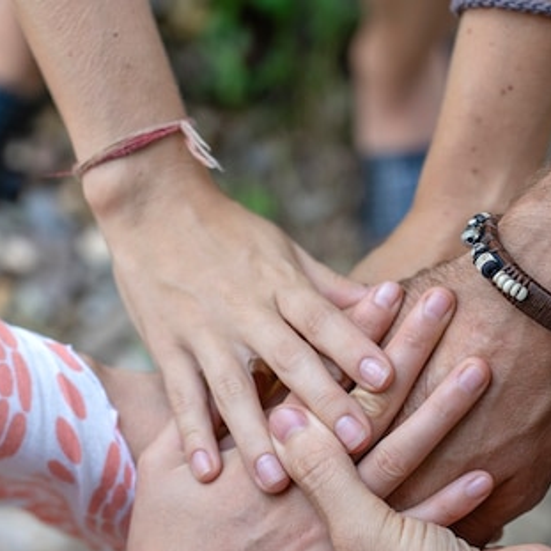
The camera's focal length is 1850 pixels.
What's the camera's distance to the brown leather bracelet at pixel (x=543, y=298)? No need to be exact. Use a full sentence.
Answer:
The depth of the brown leather bracelet at pixel (x=543, y=298) is 66 centimeters.
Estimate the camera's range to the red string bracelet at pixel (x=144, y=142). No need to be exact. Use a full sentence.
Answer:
From where the picture was taken, the red string bracelet at pixel (x=144, y=142) is about 72 centimeters away.
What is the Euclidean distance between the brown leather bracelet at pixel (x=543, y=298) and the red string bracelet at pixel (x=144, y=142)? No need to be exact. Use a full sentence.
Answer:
The brown leather bracelet at pixel (x=543, y=298) and the red string bracelet at pixel (x=144, y=142) sit about 17 centimeters from each other.
